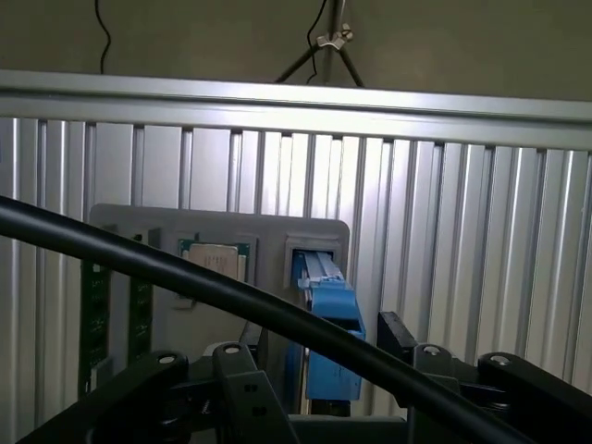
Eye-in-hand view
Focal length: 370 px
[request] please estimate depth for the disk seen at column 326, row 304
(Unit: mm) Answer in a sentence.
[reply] Looking through the camera, the disk seen at column 326, row 304 is about 126 mm away.
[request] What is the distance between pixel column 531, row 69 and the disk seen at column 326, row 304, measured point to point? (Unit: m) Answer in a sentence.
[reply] The Euclidean distance from pixel column 531, row 69 to the disk seen at column 326, row 304 measures 1.306 m.
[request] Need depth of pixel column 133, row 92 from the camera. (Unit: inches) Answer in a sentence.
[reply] The distance from the camera to pixel column 133, row 92 is 11.2 in.
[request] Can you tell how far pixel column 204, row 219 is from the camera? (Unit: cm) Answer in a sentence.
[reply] In camera coordinates, pixel column 204, row 219 has a depth of 28.5 cm.
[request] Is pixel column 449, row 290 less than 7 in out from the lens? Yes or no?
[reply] no
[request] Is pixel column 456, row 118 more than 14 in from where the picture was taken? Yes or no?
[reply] no
